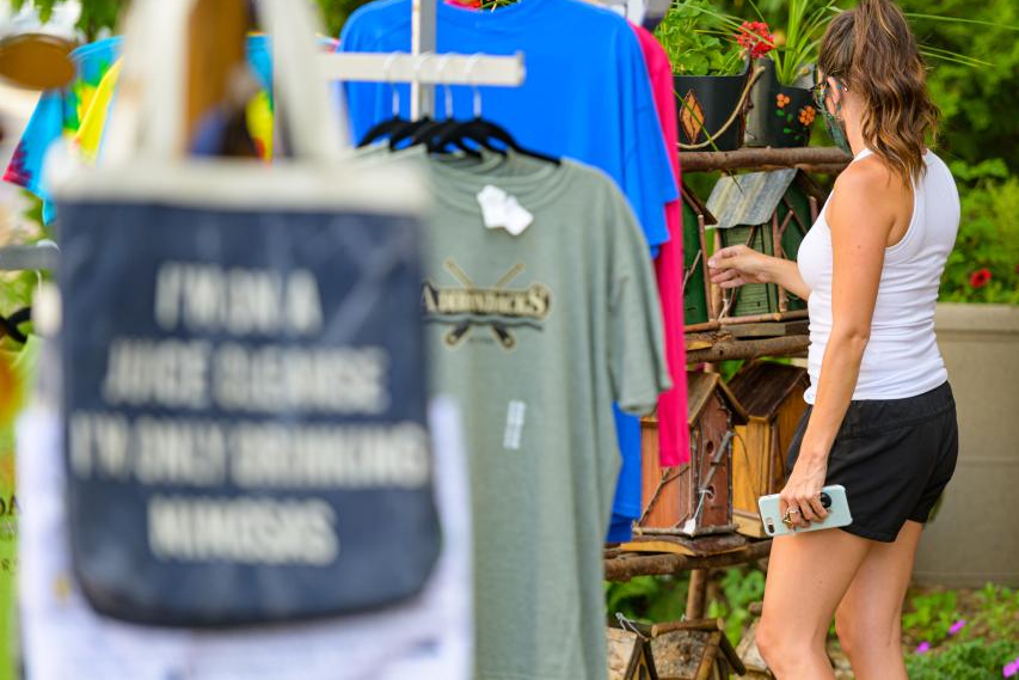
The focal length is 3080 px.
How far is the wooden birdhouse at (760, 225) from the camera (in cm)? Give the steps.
Edges: (768, 170), (768, 319)
Physical size: about 37.6 cm
Size in the image = 319 - 170 = 149 px
Depth = focal length * physical size / size in the image = 3080 * 37.6 / 149 = 777.2 cm
